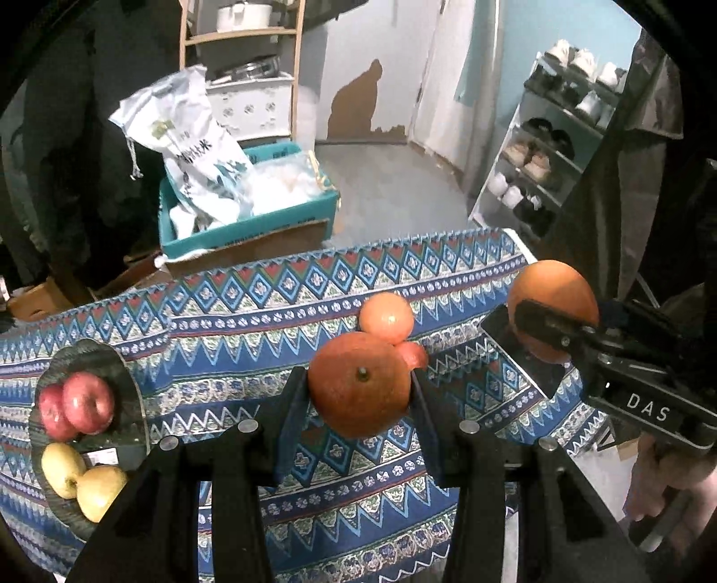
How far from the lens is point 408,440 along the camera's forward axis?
0.269 meters

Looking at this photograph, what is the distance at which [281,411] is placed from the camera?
0.274ft

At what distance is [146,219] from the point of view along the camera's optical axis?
494 millimetres

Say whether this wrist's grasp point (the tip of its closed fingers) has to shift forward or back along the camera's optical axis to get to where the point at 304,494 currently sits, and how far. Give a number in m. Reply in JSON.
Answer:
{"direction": "forward", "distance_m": 0.081}

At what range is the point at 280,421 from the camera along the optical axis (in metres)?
0.078

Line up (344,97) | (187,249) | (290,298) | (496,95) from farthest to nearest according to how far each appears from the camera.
(344,97) → (496,95) → (187,249) → (290,298)

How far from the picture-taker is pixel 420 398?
94mm

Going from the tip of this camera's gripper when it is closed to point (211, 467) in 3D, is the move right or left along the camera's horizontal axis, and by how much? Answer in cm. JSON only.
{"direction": "left", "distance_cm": 4.2}

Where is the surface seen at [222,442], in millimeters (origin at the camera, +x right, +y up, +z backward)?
(-39, -40, -65)

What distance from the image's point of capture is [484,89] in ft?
3.215

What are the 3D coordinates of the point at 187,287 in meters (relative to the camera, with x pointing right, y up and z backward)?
(-0.213, 0.019, -0.299)

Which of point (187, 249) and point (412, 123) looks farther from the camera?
point (412, 123)

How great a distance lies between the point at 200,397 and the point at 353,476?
0.172m

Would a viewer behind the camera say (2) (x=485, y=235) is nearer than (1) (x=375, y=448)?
No

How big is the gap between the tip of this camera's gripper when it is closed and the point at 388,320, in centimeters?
17.3

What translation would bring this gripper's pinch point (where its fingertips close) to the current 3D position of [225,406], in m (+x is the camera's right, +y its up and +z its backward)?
(-0.131, -0.069, -0.109)

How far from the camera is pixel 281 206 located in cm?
49.7

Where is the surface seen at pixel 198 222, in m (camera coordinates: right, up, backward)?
(-0.323, 0.163, -0.479)

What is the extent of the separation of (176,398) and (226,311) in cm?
12.5

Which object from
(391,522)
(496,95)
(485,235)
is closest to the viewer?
(391,522)

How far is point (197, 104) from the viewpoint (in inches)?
15.09

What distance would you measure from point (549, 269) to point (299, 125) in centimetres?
109.4

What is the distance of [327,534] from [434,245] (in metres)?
0.416

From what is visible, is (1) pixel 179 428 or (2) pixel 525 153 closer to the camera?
(1) pixel 179 428

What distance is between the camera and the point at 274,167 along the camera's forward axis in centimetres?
47.0

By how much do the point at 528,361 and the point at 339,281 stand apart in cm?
29.7

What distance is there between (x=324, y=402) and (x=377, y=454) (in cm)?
19.7
